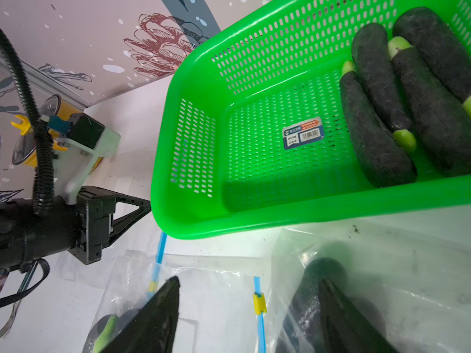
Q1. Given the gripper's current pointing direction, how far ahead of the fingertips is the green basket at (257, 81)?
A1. Approximately 290 millimeters.

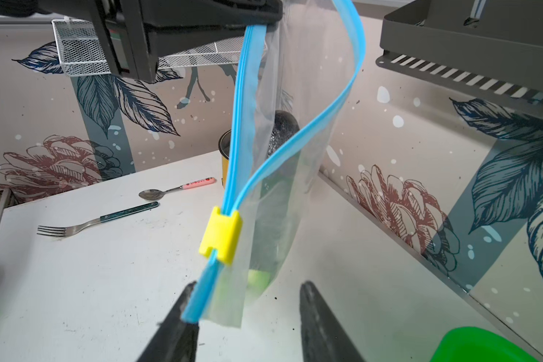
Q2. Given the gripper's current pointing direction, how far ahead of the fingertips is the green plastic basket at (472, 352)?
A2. Approximately 105 millimeters.

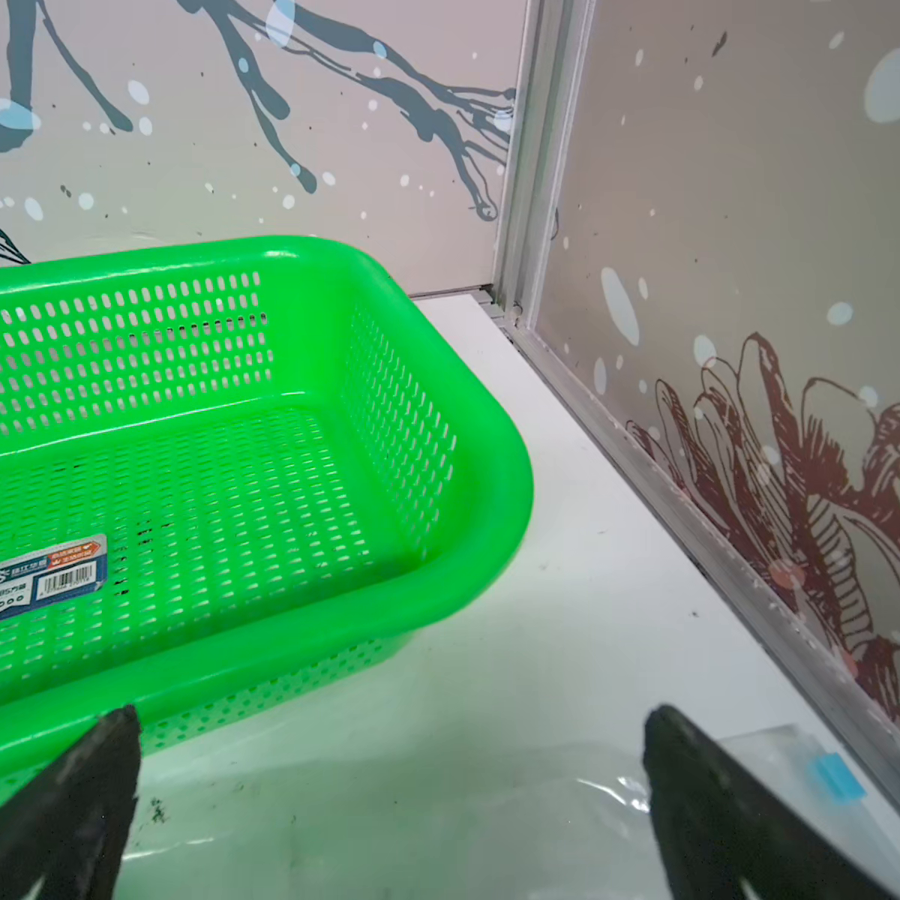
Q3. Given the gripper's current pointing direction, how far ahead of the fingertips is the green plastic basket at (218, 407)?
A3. Approximately 252 millimeters.

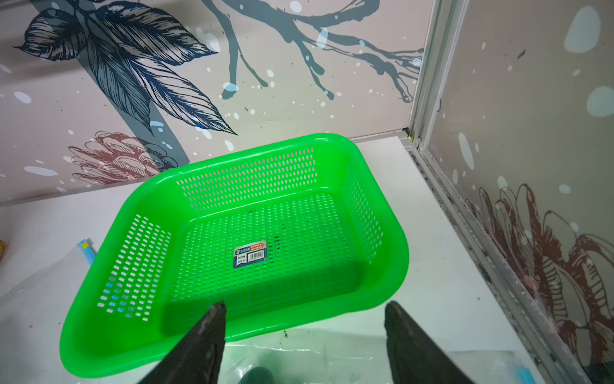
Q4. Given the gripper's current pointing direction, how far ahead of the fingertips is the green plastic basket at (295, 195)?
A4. Approximately 302 millimeters.

